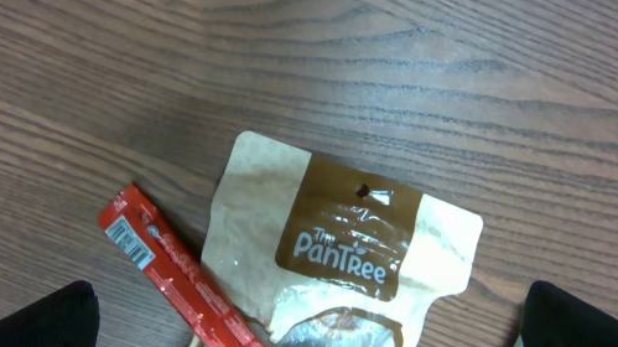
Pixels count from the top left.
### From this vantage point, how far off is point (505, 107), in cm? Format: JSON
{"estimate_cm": 23.3}

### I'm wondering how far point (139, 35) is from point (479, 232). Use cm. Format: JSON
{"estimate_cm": 22.9}

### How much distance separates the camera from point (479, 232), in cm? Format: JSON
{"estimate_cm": 24.6}

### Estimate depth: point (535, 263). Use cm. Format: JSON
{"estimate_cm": 25.2}

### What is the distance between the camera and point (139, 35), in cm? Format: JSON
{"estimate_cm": 21.9}

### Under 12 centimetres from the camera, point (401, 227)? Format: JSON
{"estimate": false}

